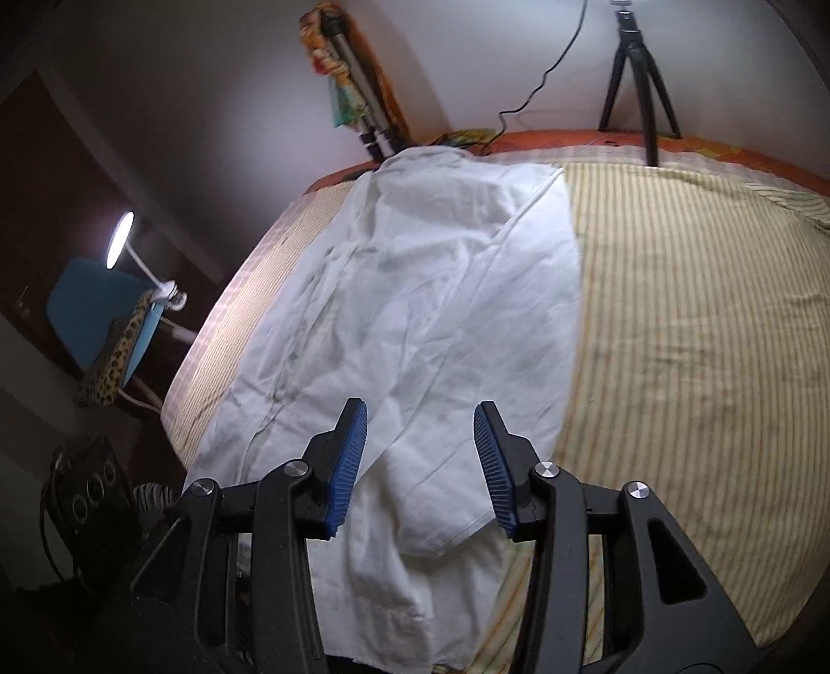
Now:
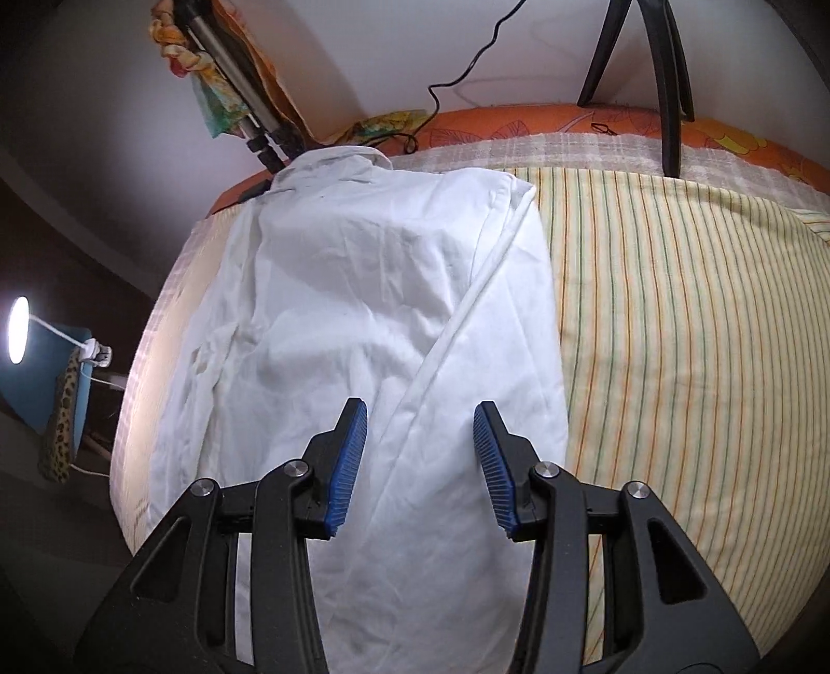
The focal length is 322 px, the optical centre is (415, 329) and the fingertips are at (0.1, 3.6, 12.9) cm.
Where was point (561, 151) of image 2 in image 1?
[582, 155]
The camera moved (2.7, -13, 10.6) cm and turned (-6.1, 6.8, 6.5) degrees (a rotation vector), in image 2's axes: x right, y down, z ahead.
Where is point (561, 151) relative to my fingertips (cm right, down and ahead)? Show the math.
Match in image 1: (582, 155)
Lens distortion: too large to triangulate
Estimated depth ≈ 20.7 cm
Right of the camera ≈ 11.6 cm
Down from the camera ≈ -14.1 cm
Offset = (right, down, depth) − fingertips = (11.6, -14.1, 20.7) − (0.1, 3.6, 12.9) = (11.5, -17.7, 7.8) cm
Would the fingertips close on that exact spot? no
